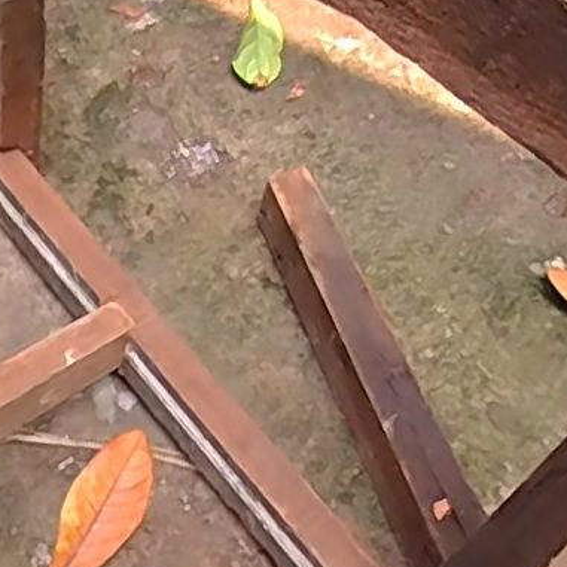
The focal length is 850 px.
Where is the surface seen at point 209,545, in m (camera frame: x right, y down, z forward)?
(-0.054, 0.189, 0.636)

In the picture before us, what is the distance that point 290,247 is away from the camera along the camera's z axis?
28.25 inches

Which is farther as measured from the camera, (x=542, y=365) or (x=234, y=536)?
(x=542, y=365)

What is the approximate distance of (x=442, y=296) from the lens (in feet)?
2.469

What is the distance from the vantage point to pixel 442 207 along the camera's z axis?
0.807 m

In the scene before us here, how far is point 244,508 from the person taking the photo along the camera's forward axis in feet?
2.024

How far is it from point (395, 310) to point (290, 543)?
0.774ft

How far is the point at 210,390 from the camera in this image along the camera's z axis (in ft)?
2.054

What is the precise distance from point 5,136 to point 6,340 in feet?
0.559

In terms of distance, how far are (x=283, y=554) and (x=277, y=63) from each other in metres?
0.505

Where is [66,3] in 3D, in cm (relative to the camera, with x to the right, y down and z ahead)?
(-24.3, -31.2, 92.4)

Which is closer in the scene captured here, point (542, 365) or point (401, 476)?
point (401, 476)

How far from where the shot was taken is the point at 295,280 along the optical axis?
2.369ft

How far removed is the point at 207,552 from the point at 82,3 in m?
0.607

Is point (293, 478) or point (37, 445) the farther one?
point (37, 445)

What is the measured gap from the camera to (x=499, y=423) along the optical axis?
0.695 m

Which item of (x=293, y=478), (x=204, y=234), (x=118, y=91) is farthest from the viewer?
(x=118, y=91)

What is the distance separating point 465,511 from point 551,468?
188 millimetres

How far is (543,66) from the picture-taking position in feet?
0.957

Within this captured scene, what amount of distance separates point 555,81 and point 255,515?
0.408 metres

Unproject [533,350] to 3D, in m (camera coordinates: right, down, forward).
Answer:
(0.213, 0.056, 0.736)

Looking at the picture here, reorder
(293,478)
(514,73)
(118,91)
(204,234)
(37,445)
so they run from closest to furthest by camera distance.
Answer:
(514,73) → (293,478) → (37,445) → (204,234) → (118,91)

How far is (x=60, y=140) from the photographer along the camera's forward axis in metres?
0.814
